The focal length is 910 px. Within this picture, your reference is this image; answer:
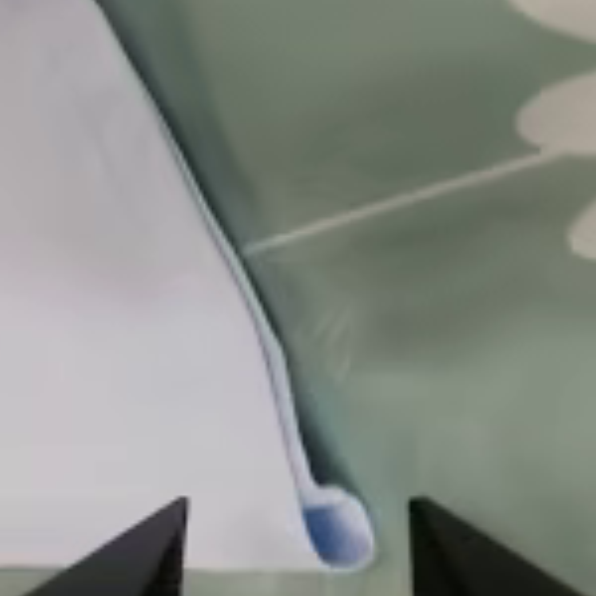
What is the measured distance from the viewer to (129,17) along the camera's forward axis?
7.02 inches

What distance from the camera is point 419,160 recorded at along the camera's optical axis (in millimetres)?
171

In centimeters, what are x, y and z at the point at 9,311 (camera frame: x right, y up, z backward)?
(-7.5, -0.4, -23.8)

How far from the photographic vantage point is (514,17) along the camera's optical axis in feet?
0.50

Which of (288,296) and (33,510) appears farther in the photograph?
(33,510)

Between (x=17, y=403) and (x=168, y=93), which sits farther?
(x=17, y=403)

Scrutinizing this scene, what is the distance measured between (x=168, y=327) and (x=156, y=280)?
0.01 meters

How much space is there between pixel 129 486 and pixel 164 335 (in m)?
0.06

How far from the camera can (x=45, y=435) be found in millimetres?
261

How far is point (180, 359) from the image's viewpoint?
0.732 feet

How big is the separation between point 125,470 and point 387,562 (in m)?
0.08

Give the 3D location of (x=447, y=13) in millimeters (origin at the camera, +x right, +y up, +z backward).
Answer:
(25, 47, -155)

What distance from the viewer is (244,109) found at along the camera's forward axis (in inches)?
7.04

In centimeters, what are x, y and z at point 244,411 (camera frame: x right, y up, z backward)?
(-1.3, -2.8, -22.5)

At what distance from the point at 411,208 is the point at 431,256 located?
0.01 metres

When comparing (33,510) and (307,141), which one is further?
(33,510)

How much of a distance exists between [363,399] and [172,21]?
0.299 feet

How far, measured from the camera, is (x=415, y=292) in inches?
7.35

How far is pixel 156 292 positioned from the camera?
0.704ft

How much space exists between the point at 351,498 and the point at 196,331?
58mm

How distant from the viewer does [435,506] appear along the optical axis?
18.8cm
